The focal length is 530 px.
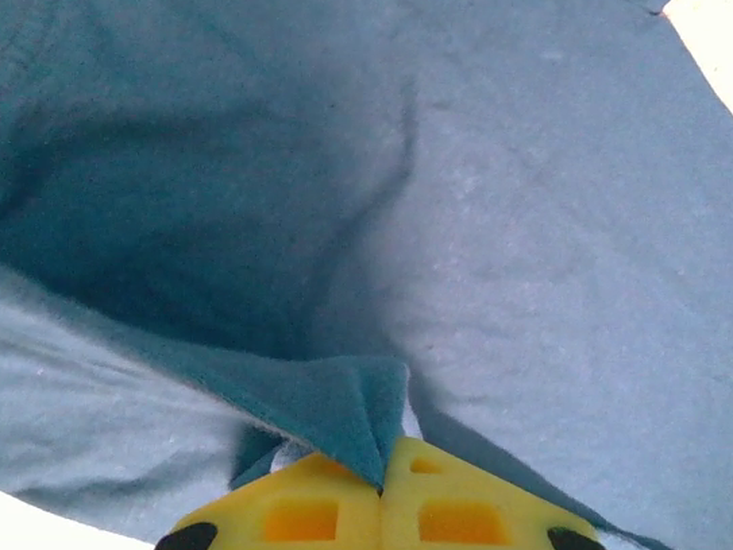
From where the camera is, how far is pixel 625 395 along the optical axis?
321 millimetres

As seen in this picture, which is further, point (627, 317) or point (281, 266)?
point (627, 317)

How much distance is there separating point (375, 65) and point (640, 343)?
0.23 m

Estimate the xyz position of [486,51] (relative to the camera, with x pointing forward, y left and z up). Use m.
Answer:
(0.243, -0.056, 0.104)

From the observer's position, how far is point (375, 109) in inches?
9.09

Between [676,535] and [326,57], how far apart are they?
0.40 metres

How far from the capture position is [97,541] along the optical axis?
22.6 cm

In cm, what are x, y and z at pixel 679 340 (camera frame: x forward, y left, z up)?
(32.8, -19.9, -4.2)

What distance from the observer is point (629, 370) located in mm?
318

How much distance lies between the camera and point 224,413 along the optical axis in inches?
9.10

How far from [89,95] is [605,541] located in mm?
384

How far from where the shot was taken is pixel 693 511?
37.0 centimetres

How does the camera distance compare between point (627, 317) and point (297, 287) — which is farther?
point (627, 317)

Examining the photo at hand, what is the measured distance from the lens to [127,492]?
0.23 meters

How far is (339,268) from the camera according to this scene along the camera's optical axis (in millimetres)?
240

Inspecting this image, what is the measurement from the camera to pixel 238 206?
8.62 inches

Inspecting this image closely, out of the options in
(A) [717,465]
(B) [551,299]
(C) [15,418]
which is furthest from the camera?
(A) [717,465]

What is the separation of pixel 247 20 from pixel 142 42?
0.04 m

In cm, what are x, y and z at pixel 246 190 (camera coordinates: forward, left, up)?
(21.9, 5.0, 3.5)

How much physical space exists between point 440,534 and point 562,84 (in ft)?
0.81

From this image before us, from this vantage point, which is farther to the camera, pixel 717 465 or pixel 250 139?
pixel 717 465

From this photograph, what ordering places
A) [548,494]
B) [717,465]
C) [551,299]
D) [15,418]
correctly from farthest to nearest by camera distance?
1. [717,465]
2. [548,494]
3. [551,299]
4. [15,418]

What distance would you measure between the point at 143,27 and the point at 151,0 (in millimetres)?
10
